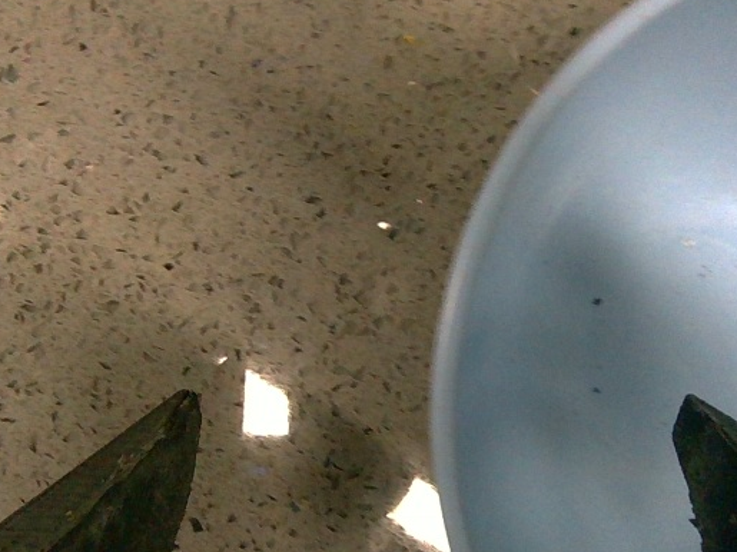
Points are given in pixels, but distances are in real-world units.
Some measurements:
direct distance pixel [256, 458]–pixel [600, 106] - 9.4 cm
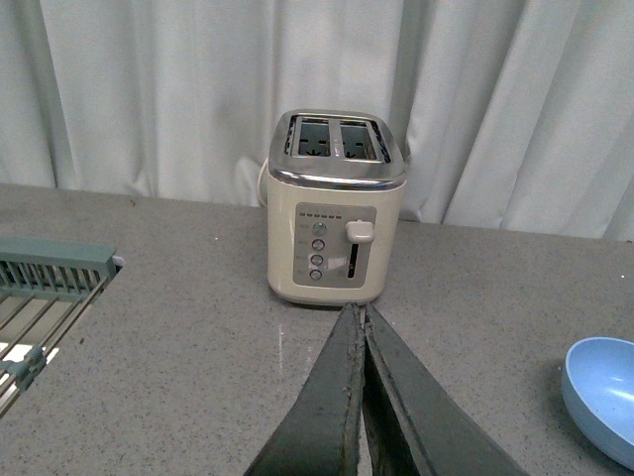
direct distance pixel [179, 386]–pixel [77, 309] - 22.6 cm
